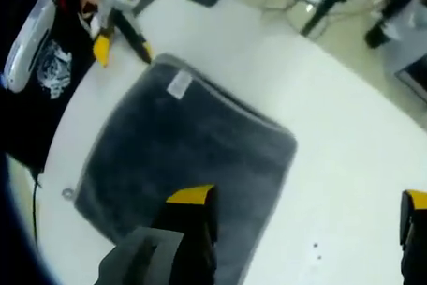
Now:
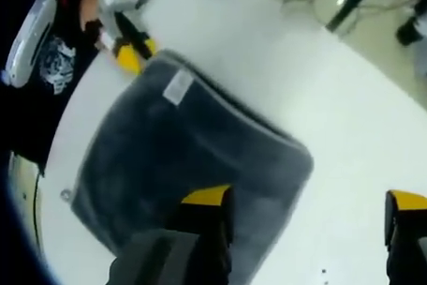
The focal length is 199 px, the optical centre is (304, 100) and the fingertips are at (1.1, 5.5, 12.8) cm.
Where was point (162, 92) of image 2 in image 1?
[166, 88]
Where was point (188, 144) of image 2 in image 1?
[191, 132]
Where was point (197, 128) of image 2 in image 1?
[198, 118]
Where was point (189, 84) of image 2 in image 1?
[189, 82]
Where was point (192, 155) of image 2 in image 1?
[195, 141]
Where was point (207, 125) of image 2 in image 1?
[206, 115]
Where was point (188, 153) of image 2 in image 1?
[191, 139]
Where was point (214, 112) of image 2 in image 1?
[212, 105]
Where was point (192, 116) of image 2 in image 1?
[193, 108]
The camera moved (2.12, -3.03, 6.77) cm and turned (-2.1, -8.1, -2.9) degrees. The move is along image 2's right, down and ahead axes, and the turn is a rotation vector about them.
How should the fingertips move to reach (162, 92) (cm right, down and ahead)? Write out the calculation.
In image 1: (166, 88)
Lens distortion: noticeable, but triangulation still works here
Without the rotation = (166, 88) rotated by (2.1, 8.1, 2.9) degrees = (205, 76)
Shift in x = 205 − 162 = 43 px
Pixels from centre = 205 − 304 = -99 px
Depth = (focal length × move right − pixels from centre × move ahead) ÷ shift = (199 × 2.12 − (-99) × 6.77) ÷ 43 = (421.88 − (-670.23)) ÷ 43 = 1092.11 ÷ 43 = 25.4 cm
Right of the camera ≈ -22.2 cm
Down from the camera ≈ -1.3 cm
Offset = (right, down, depth) − fingertips = (-22.2, -1.3, 25.4) − (1.1, 5.5, 12.8) = (-23.3, -6.8, 12.6) cm
Is that point where the fingertips would close? no
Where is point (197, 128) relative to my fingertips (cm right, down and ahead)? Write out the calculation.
In image 1: (198, 118)
Lens distortion: noticeable, but triangulation still works here
Without the rotation = (198, 118) rotated by (2.1, 8.1, 2.9) degrees = (231, 105)
Shift in x = 231 − 197 = 34 px
Pixels from centre = 231 − 304 = -73 px
Depth = (focal length × move right − pixels from centre × move ahead) ÷ shift = (199 × 2.12 − (-73) × 6.77) ÷ 34 = (421.88 − (-494.21)) ÷ 34 = 916.09 ÷ 34 = 26.9 cm
Right of the camera ≈ -16.3 cm
Down from the camera ≈ 4.3 cm
Offset = (right, down, depth) − fingertips = (-16.3, 4.3, 26.9) − (1.1, 5.5, 12.8) = (-17.4, -1.2, 14.1) cm
Is that point where the fingertips would close? no
